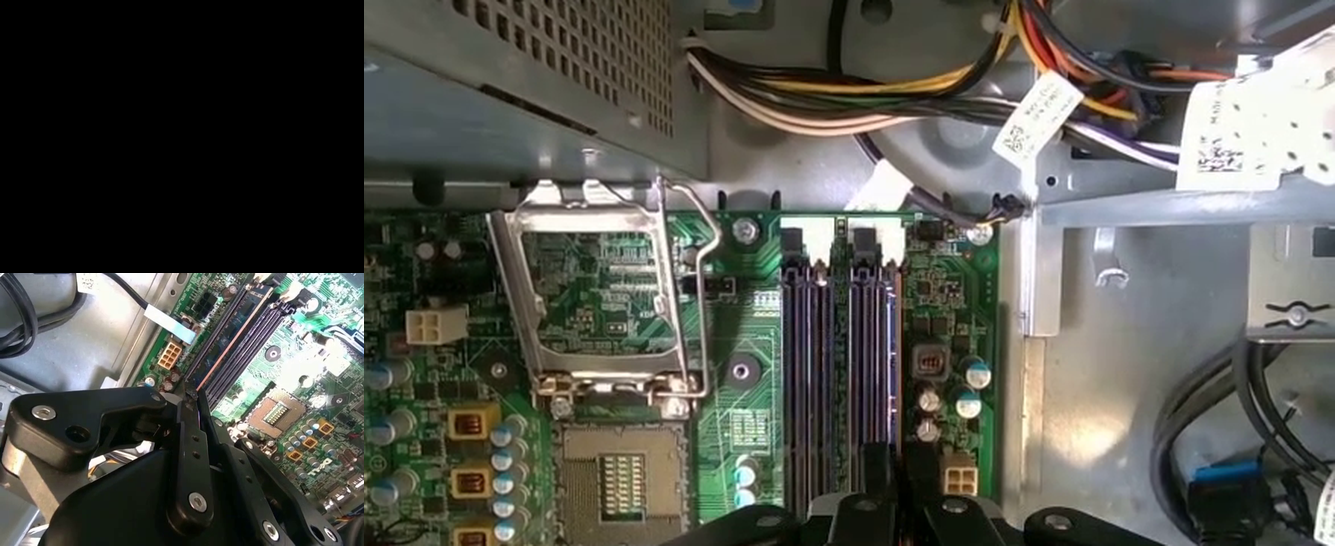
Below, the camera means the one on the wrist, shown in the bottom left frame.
Question: Give the 3D distance separating the ram near <230, 336> and the spot at pixel <258, 461>.
1. 66 millimetres
2. 93 millimetres
Answer: 2.

Question: The spot at pixel <242, 495> and the ram near <230, 336>: which of them is farther from the lens?
1. the ram near <230, 336>
2. the spot at pixel <242, 495>
Answer: 1.

Question: What's the depth of the spot at pixel <327, 356> in this frame?
1. 171 millimetres
2. 72 millimetres
3. 111 millimetres
4. 263 millimetres
Answer: 1.

Question: please estimate depth for the spot at pixel <301, 310>
1. 520 millimetres
2. 284 millimetres
3. 951 millimetres
4. 155 millimetres
Answer: 4.

Question: Is the spot at pixel <121, 384> more than 400 millimetres from where the picture was taken?
1. No
2. Yes
Answer: 1.

Question: Please tell me the depth of the spot at pixel <271, 440> as seen from the camera.
1. 209 millimetres
2. 98 millimetres
3. 143 millimetres
Answer: 1.

Question: Looking at this photo, is the spot at pixel <122, 292> or the spot at pixel <258, 461> farther from where the picture was taken?
1. the spot at pixel <258, 461>
2. the spot at pixel <122, 292>
Answer: 2.

